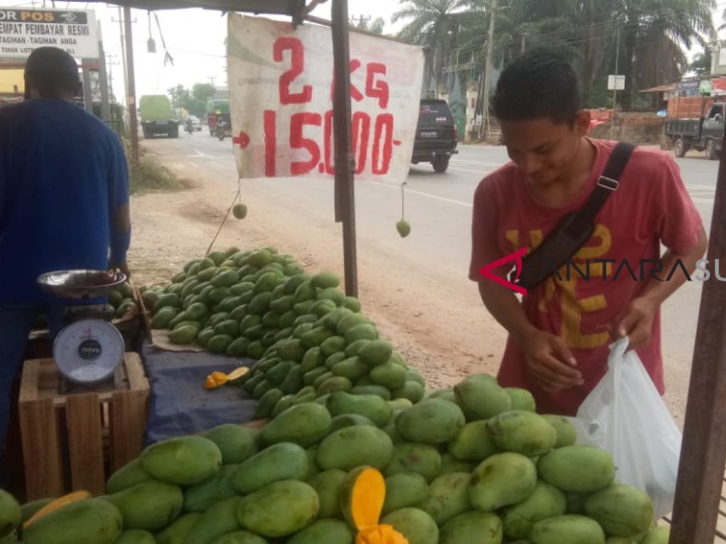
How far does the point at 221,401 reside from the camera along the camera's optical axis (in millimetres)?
2743

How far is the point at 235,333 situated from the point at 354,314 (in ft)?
2.82

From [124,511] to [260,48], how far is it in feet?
8.17

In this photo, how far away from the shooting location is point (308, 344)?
8.72 ft

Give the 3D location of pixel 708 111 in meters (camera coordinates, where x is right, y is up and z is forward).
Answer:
(9.40, 4.37, 19.23)

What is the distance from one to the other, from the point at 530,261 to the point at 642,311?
299 mm

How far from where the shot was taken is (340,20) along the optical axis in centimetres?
312

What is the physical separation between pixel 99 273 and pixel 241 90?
1.21 m

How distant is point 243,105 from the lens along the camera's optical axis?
3.32 metres

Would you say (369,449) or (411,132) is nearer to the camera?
(369,449)

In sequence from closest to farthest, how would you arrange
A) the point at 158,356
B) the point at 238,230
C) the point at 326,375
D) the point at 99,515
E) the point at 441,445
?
the point at 99,515
the point at 441,445
the point at 326,375
the point at 158,356
the point at 238,230

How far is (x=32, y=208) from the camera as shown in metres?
2.62

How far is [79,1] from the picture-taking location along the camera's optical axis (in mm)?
3176

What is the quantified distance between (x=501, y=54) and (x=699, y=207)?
28362 mm

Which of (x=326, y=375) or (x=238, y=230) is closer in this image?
(x=326, y=375)

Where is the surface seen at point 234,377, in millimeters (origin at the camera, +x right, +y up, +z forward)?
(-525, -432, 2884)

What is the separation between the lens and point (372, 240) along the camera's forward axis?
8945 mm

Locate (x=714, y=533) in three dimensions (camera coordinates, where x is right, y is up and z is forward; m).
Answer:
(0.57, -0.43, 1.15)

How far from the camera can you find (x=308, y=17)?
10.9 ft

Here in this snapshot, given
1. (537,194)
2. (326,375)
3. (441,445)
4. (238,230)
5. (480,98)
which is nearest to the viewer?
(441,445)

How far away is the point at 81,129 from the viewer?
8.71 feet

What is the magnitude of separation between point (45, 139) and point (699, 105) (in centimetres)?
2317

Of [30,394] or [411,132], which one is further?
[411,132]
